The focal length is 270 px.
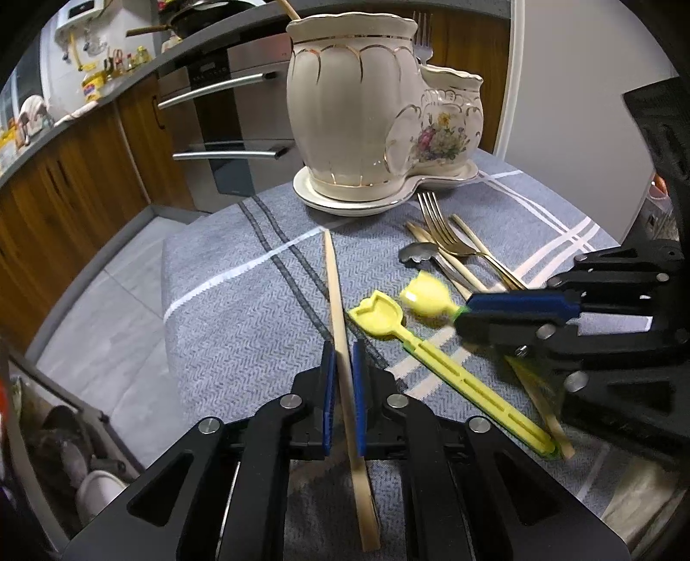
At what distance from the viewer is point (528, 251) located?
7.11 inches

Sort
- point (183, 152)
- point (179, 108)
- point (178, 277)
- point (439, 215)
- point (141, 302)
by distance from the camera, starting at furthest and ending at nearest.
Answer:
point (141, 302)
point (183, 152)
point (179, 108)
point (439, 215)
point (178, 277)

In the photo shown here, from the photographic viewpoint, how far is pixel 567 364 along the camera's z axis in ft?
0.209

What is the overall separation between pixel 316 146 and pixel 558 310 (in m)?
0.166

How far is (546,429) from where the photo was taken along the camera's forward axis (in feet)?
0.305

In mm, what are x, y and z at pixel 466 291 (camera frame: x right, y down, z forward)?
(75, 4, 153)

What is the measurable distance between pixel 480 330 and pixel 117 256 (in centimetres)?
155.3

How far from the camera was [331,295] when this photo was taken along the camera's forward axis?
0.155 m

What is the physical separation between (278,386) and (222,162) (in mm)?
846

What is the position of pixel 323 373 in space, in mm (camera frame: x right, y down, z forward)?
(-8, 33, 96)

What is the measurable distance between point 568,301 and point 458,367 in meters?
0.063

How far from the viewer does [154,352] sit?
2.235 ft

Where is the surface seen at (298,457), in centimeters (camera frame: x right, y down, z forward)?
(-1.4, 5.2, 6.7)

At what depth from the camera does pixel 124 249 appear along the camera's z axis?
3.404ft

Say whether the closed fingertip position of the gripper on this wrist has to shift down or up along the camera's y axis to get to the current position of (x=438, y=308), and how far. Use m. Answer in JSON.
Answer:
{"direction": "up", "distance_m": 0.023}

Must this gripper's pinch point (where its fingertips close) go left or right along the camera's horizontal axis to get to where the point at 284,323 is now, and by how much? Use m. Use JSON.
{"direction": "left", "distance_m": 0.034}

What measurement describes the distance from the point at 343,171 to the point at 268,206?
0.277 feet

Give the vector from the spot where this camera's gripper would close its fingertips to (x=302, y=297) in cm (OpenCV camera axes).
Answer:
(-2.5, -2.7, 2.6)

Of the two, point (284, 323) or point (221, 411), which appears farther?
point (284, 323)

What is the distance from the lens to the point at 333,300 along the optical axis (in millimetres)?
152

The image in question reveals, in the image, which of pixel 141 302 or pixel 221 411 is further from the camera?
pixel 141 302

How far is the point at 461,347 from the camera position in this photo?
13.1cm

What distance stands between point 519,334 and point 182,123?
102.0 cm

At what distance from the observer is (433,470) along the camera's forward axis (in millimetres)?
50

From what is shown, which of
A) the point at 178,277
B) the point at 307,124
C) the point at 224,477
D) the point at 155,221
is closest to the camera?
the point at 224,477

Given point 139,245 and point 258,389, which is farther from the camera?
point 139,245

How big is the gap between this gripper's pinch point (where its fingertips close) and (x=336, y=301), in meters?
0.033
